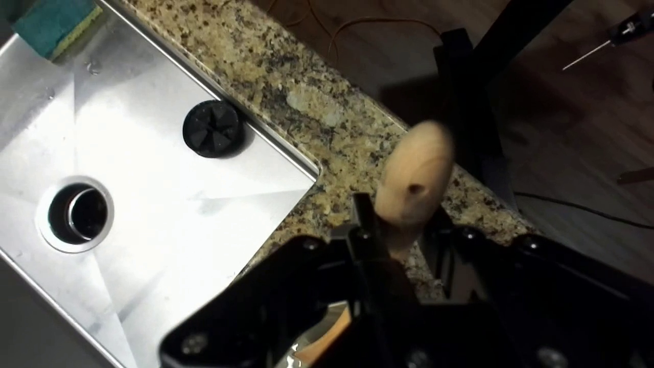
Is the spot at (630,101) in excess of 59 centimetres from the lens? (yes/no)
yes
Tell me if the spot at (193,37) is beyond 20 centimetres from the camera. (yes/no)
yes
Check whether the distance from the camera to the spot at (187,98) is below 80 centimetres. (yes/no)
yes
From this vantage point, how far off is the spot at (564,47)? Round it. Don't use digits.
one hundred twenty-four centimetres
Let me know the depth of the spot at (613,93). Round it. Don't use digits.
one hundred twenty-two centimetres
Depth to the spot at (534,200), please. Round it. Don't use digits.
one hundred twenty centimetres
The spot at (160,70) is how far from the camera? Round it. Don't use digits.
fifty-six centimetres
